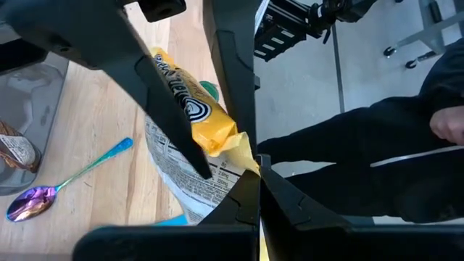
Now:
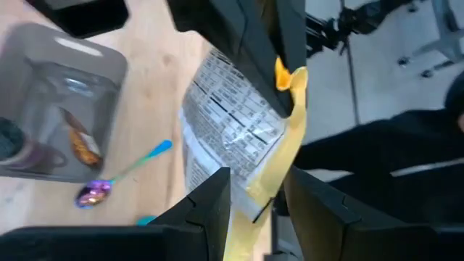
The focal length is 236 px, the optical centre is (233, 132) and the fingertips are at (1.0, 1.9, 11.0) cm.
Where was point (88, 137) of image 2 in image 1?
[14, 139]
